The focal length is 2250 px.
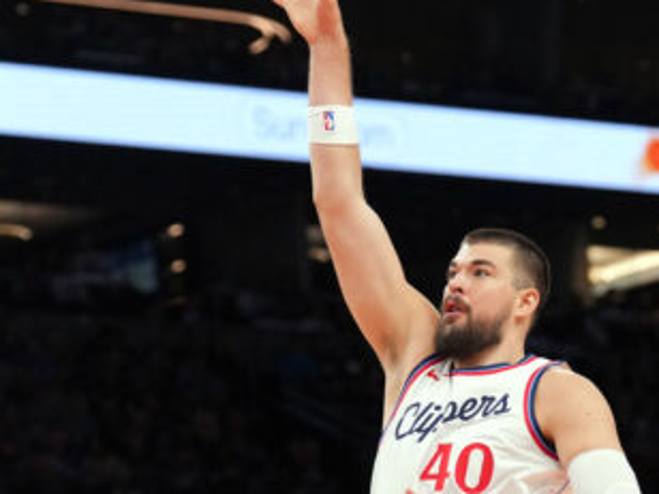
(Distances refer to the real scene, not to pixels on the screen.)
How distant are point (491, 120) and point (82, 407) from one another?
838 centimetres

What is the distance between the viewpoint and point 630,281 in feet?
114

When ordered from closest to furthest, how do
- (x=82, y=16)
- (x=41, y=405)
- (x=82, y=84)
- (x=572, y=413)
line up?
1. (x=572, y=413)
2. (x=41, y=405)
3. (x=82, y=84)
4. (x=82, y=16)

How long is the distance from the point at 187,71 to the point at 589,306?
6159 millimetres

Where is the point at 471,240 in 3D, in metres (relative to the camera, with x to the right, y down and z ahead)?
(0.36, -0.02, 5.64)

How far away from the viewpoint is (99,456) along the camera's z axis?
18.9 meters

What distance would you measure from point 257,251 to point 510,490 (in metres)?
22.8

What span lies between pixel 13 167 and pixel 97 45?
1.72 meters

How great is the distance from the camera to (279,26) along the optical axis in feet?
98.5

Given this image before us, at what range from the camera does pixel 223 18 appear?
102 ft

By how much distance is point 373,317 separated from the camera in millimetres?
5918

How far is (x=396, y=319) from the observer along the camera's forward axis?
5904 millimetres

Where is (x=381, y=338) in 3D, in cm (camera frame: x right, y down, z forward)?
(14, 24, 597)

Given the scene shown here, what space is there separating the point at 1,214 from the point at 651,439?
10.5m

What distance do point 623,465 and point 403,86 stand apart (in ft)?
68.9

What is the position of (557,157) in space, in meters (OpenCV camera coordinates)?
(2.72, -1.07, 26.91)

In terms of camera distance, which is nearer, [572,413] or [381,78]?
[572,413]

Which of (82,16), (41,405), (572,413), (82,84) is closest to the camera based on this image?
(572,413)

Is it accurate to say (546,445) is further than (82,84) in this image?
No

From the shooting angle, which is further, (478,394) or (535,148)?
(535,148)

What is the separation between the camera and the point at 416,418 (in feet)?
18.5

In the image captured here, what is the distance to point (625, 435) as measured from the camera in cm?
2281

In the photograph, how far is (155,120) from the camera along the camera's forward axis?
959 inches
